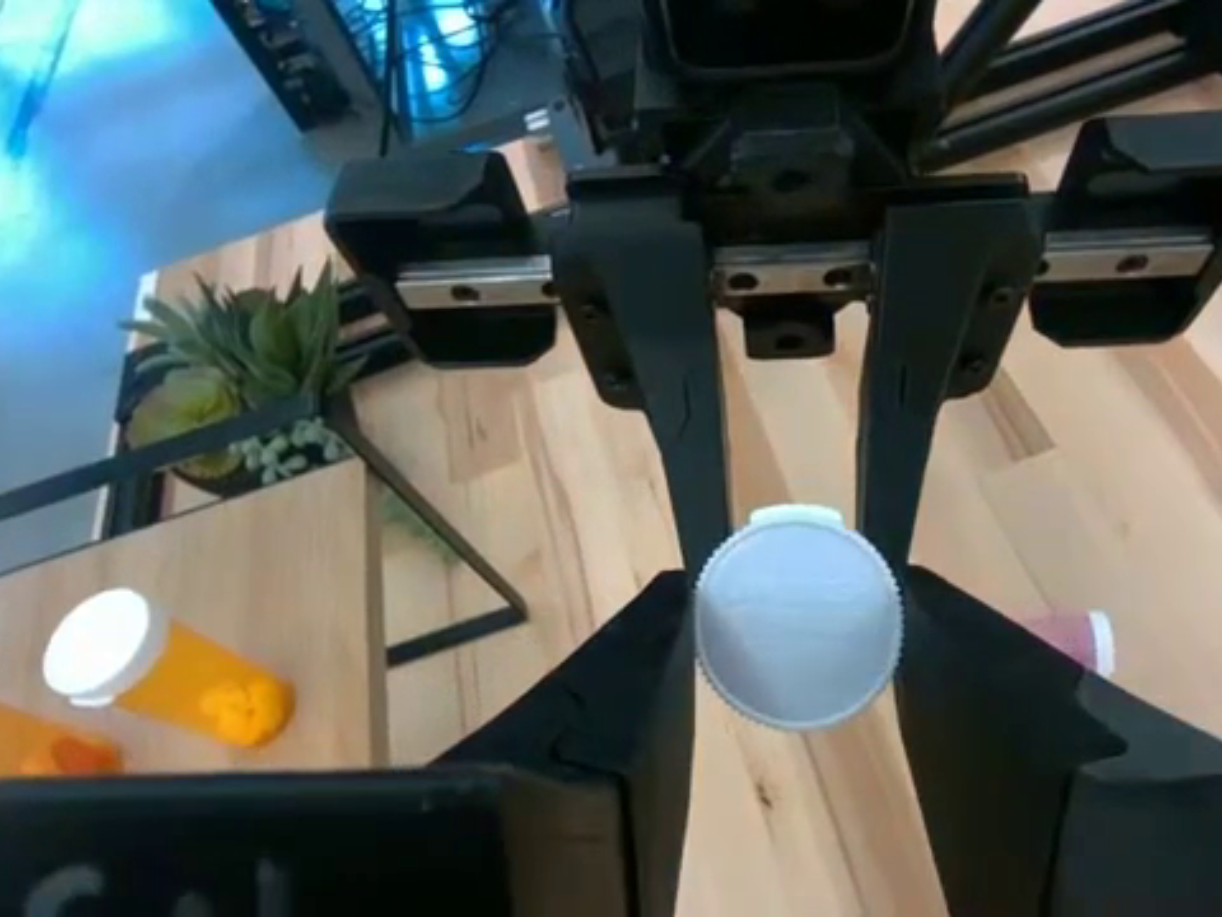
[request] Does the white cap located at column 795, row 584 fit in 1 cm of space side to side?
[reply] no
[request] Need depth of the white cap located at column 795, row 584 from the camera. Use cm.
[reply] 9.9 cm
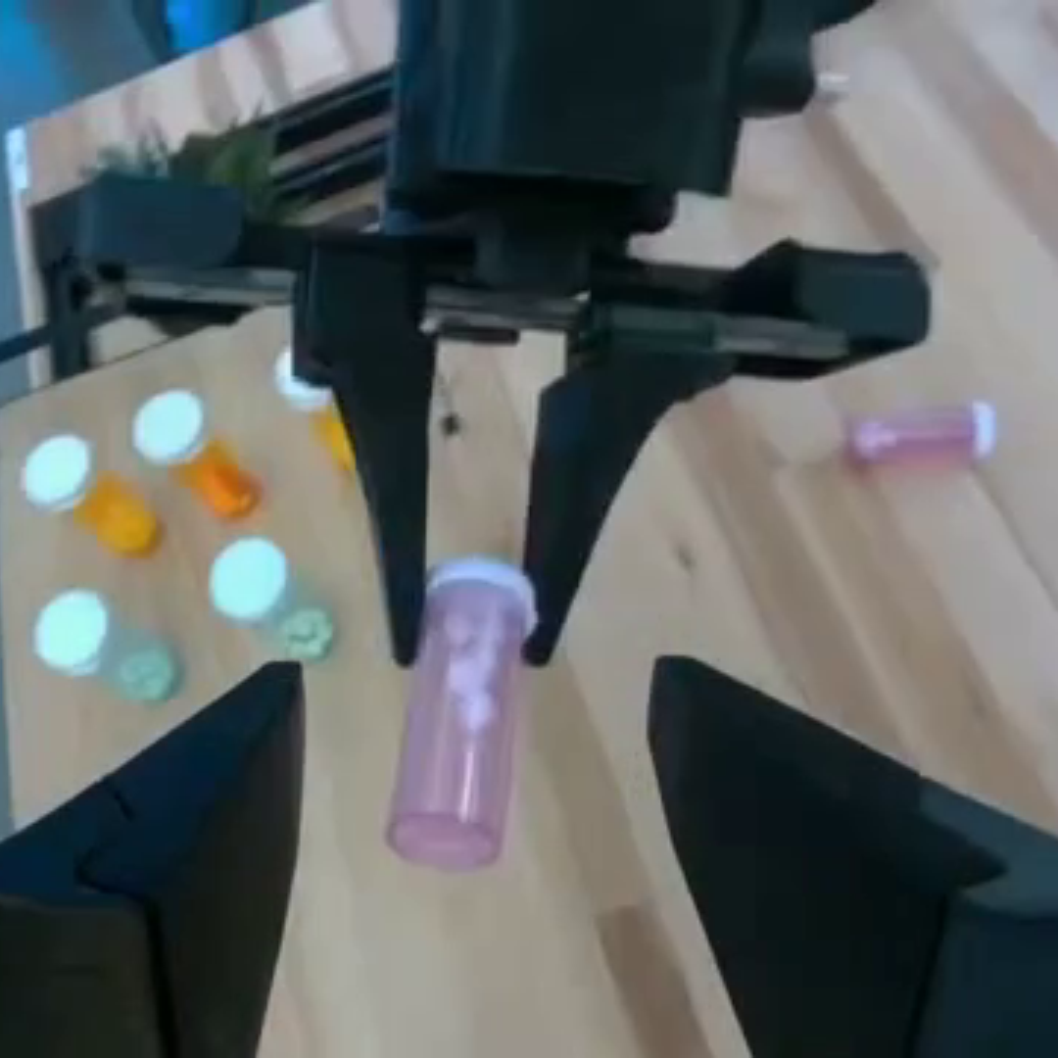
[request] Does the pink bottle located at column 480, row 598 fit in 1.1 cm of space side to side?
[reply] no
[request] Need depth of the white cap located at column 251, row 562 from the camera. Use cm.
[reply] 30.3 cm
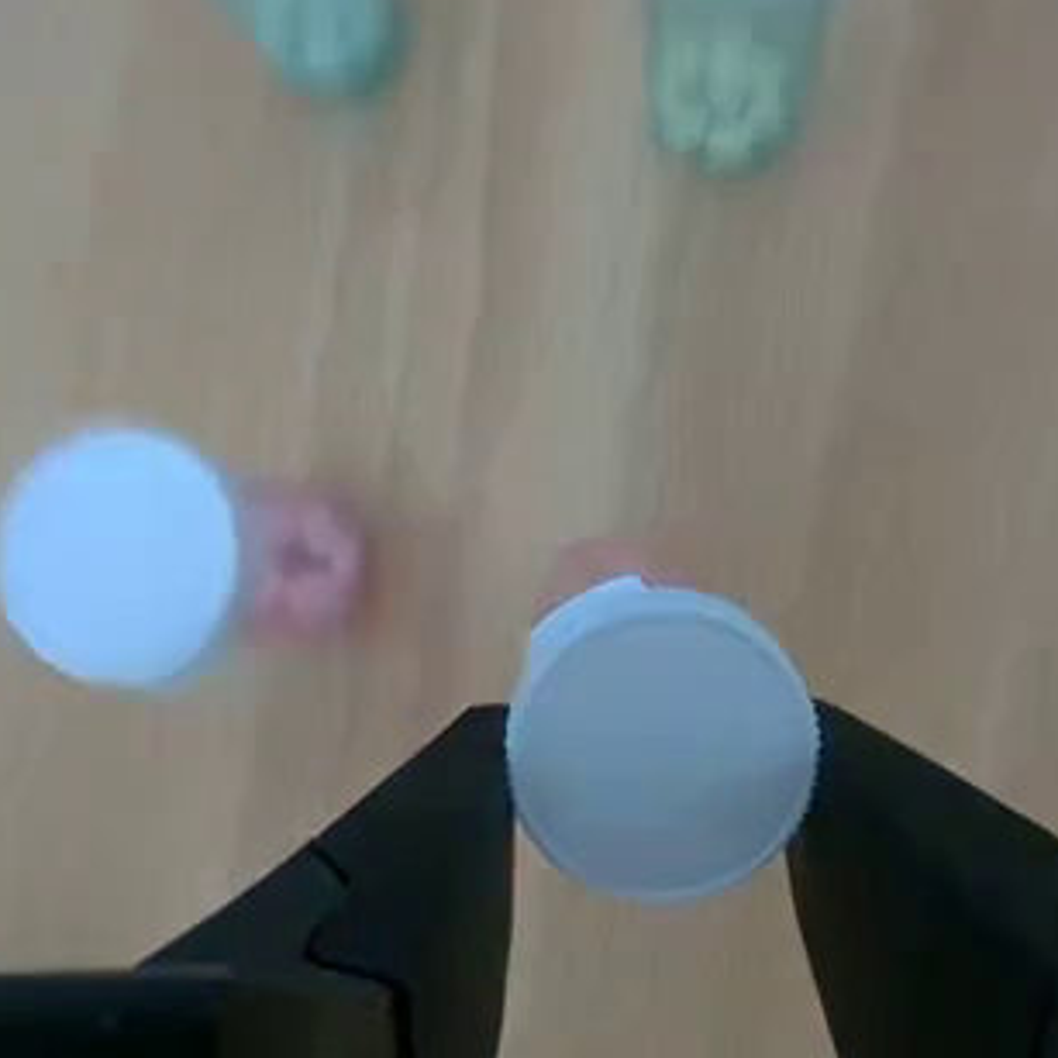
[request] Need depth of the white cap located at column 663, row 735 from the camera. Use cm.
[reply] 9.1 cm
